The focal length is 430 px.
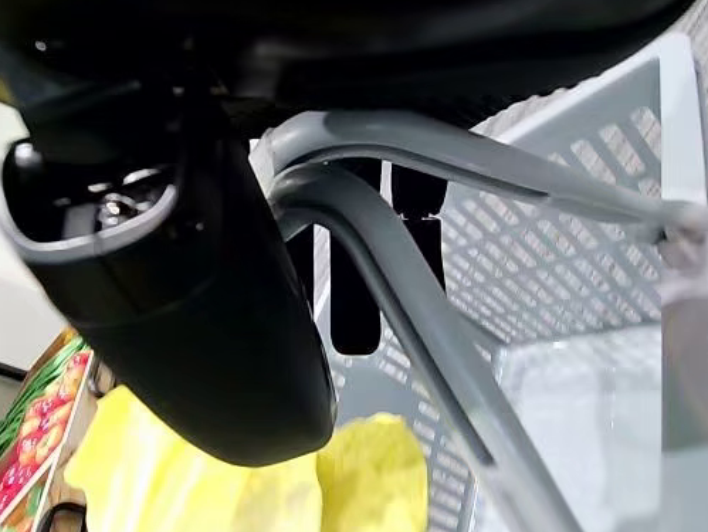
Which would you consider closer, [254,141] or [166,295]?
[166,295]

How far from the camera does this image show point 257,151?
0.263ft

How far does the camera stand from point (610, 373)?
0.363m

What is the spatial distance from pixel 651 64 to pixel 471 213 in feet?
0.465

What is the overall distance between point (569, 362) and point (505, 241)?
12.3 centimetres

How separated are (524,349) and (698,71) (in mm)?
264

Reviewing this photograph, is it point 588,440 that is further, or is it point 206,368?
point 588,440

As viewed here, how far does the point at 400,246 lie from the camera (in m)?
0.084

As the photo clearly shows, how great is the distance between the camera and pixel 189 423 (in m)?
0.080

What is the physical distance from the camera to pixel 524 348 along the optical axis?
0.422m

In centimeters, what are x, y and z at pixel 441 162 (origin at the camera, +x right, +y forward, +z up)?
(1.7, 8.4, 2.0)

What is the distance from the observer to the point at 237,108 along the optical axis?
6.0 cm

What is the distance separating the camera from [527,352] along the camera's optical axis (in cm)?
42.0

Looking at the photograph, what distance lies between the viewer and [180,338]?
6.3 cm

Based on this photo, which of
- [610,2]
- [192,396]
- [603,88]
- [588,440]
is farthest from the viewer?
[588,440]

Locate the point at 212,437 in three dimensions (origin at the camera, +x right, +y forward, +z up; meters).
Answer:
(-0.029, 0.085, -0.035)

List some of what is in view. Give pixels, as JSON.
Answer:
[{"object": "grey wire handles", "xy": [400, 275]}]

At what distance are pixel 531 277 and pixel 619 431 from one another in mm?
134
